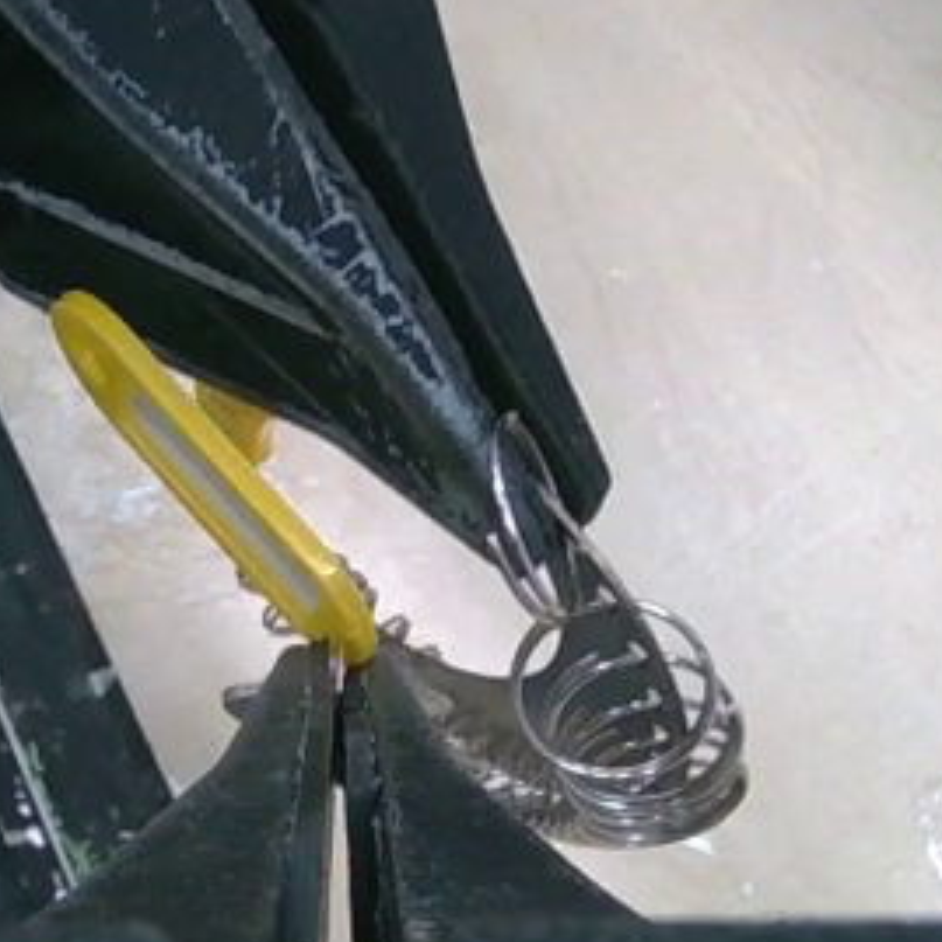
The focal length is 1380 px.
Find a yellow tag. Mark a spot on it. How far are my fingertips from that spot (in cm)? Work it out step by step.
Where the fingertips would meet: at (331, 683), depth: about 15.0 cm
Yellow tag: at (299, 572), depth: about 14.1 cm
Forward = object depth - fingertip depth = 14.1 - 15.0 = -0.9 cm
Right of the fingertips: about -0.3 cm
Down from the fingertips: about -1.2 cm
Distance = sqrt(forward^2 + right^2 + down^2) = sqrt((-0.9)^2 + (-0.3)^2 + (-1.2)^2) = 1.5 cm
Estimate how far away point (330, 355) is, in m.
0.146
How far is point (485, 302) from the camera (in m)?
0.137
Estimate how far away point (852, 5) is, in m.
0.472
